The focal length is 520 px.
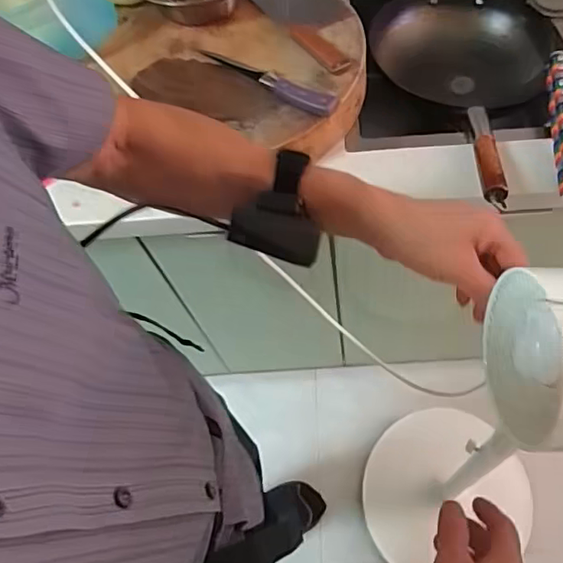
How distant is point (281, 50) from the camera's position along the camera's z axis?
798mm

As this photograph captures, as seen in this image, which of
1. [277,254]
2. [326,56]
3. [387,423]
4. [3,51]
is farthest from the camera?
[387,423]

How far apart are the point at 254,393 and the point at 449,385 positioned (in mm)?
523

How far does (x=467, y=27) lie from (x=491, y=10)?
0.057 meters

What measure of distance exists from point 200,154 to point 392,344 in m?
1.147

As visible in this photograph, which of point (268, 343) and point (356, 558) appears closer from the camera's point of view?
point (356, 558)

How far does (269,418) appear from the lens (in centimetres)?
140.1

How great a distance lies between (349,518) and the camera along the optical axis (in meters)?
1.261

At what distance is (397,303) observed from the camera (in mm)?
1431

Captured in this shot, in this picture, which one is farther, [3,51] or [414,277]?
[414,277]

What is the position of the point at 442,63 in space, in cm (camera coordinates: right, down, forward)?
(33.2, -44.6, 99.6)

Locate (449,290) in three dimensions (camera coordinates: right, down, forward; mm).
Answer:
(457, 24, 1357)

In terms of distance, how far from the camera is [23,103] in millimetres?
313

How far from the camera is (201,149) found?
0.410 metres

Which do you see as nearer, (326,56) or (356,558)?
(326,56)

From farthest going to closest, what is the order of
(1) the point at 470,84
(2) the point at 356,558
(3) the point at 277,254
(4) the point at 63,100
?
1. (2) the point at 356,558
2. (1) the point at 470,84
3. (3) the point at 277,254
4. (4) the point at 63,100

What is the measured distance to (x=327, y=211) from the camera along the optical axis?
0.404 meters

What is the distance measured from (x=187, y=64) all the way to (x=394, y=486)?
3.424 ft

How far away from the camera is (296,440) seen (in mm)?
1375

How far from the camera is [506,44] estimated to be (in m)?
0.935

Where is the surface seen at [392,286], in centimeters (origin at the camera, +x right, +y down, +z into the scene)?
(31.4, 1.3, 142.3)

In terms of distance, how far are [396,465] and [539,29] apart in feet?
3.394

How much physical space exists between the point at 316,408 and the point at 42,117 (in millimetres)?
1187
